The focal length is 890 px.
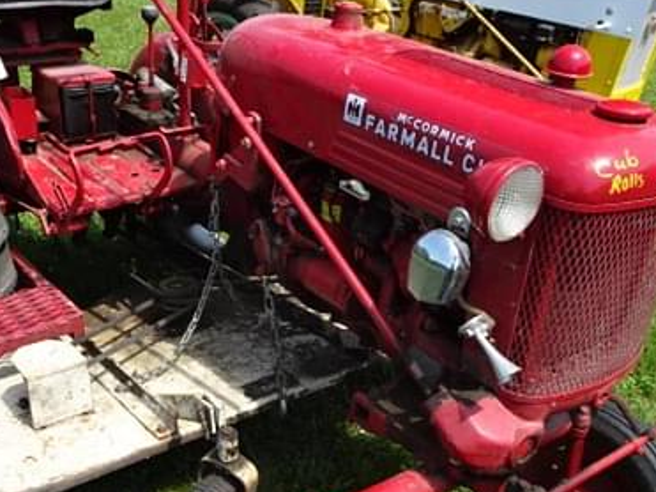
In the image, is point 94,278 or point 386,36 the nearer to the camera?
point 386,36

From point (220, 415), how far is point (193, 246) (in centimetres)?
100

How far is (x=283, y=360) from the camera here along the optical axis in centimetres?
302

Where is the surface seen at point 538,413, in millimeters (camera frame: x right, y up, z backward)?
(507, -404, -2165)

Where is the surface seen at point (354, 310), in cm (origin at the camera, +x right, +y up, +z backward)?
(8, -19, -266)

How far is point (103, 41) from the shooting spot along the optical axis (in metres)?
8.39

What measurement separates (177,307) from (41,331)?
26.4 inches

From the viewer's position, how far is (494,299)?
2099 mm

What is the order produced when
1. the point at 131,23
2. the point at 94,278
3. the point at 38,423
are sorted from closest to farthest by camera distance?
the point at 38,423 → the point at 94,278 → the point at 131,23

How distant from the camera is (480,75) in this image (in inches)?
96.9

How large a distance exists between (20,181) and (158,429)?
120cm

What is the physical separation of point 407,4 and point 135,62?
3.37 metres

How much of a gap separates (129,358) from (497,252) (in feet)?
4.79

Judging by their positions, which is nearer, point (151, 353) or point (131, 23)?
point (151, 353)

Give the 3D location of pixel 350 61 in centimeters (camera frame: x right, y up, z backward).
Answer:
(6, 50, -250)

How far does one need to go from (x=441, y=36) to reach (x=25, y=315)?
4982mm

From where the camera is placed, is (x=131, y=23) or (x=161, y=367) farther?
(x=131, y=23)

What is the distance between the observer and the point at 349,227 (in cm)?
264

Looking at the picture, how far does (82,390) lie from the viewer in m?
2.55

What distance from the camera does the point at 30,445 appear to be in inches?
96.1

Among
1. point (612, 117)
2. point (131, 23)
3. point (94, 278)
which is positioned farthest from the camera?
point (131, 23)

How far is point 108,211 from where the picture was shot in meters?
3.52

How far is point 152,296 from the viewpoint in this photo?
3403mm
